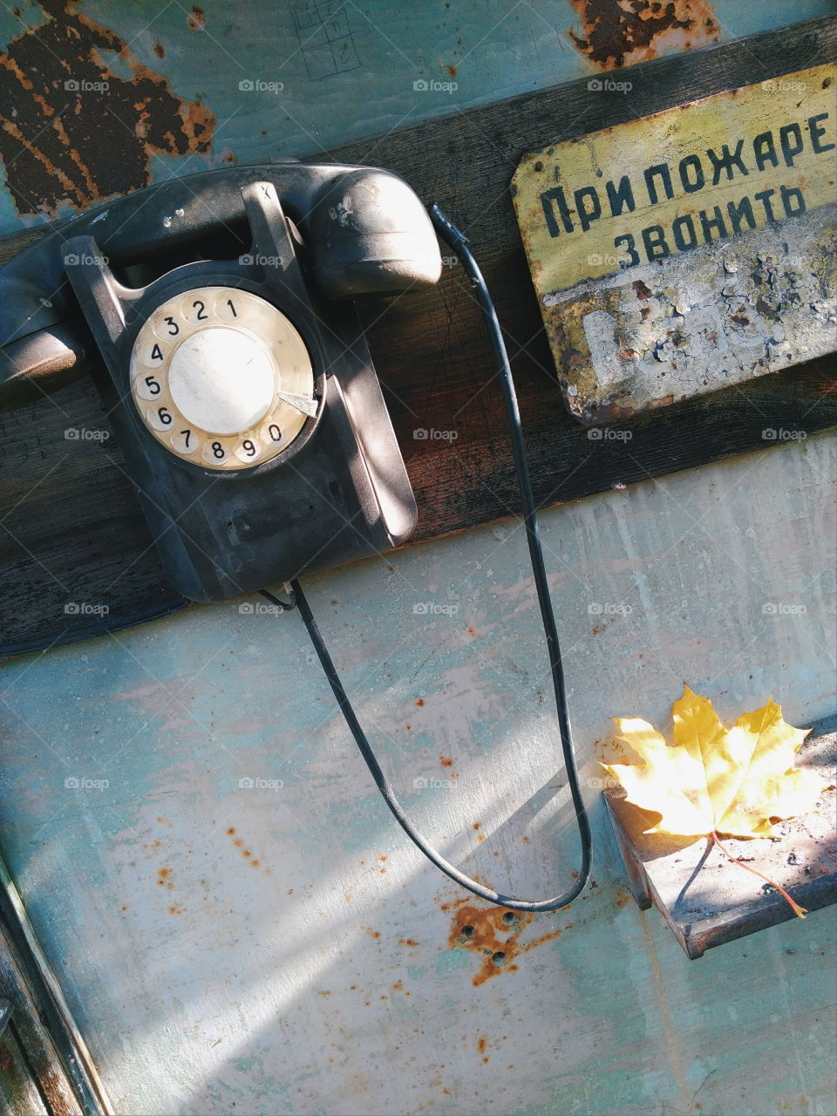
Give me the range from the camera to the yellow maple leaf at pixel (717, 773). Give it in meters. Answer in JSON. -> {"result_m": 0.472}
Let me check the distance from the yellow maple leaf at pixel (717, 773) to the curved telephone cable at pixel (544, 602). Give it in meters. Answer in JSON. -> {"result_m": 0.130}
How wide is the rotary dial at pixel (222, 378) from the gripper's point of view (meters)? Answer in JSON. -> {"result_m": 0.075}
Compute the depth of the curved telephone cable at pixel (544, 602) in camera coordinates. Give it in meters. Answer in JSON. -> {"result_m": 0.430}
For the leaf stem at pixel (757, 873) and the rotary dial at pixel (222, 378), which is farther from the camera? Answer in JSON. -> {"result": "leaf stem"}
